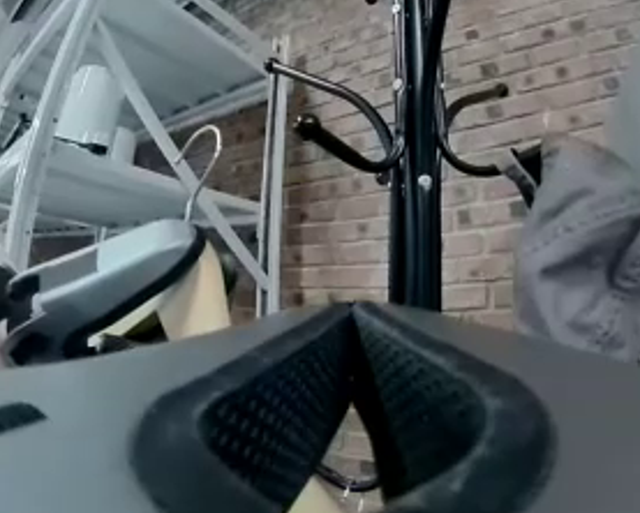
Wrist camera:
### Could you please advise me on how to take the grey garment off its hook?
Lift it up and over the tip of the hook before pulling it away, so the fabric doesn't snag.

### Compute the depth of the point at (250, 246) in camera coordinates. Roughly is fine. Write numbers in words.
one hundred four centimetres

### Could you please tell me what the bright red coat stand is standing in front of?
The coat stand is black, and it's in front of a brick wall.

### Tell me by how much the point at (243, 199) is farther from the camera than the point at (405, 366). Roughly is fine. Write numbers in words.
eighty-four centimetres

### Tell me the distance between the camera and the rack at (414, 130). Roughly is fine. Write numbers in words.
thirty-one centimetres

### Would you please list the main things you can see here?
Coat stand, metal shelving, hanger, grey garment, brick wall, gripper

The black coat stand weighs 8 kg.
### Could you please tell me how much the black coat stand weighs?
8 kg

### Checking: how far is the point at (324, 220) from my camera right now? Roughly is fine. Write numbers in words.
one hundred centimetres

